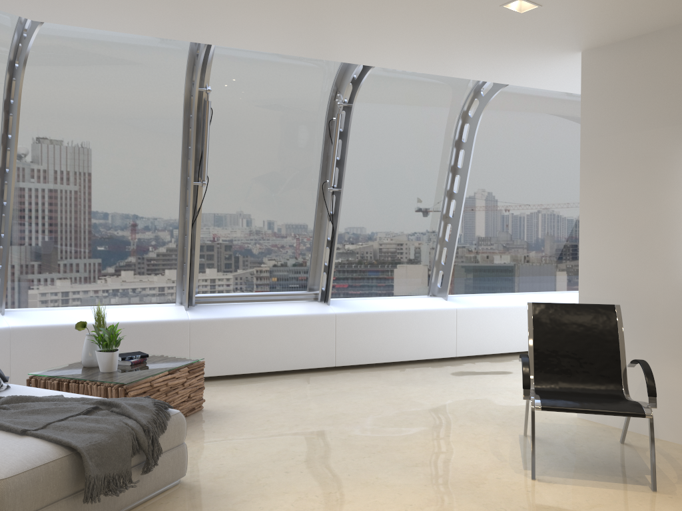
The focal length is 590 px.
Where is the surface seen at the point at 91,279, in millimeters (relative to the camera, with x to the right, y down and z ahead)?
(-2462, 233, 5829)

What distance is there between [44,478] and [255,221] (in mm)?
3986

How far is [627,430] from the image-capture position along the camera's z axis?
13.1ft

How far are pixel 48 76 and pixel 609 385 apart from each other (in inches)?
201

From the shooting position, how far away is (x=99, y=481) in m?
2.70

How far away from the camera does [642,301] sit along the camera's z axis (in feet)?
14.1

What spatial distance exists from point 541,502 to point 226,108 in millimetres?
4428

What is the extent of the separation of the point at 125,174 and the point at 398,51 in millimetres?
2829

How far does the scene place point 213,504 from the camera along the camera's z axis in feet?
10.2

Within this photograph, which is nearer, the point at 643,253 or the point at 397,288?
the point at 643,253

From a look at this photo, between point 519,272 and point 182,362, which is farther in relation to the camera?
point 519,272

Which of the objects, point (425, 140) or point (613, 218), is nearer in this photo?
point (613, 218)

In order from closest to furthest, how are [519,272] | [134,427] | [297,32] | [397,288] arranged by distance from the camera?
[134,427]
[297,32]
[397,288]
[519,272]

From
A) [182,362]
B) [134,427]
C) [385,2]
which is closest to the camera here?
[134,427]

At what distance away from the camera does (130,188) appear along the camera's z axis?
571 centimetres

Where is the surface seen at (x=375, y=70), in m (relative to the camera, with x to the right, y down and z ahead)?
(0.35, -1.88, 5.99)

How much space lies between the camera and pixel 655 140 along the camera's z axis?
420 centimetres

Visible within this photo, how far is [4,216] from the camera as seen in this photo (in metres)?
5.32

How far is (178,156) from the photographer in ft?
19.0

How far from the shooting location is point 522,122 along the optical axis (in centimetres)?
711

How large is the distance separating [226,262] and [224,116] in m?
1.53

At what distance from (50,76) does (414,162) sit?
12.4ft

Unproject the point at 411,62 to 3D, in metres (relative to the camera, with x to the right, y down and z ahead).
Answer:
(0.59, -1.62, 4.96)
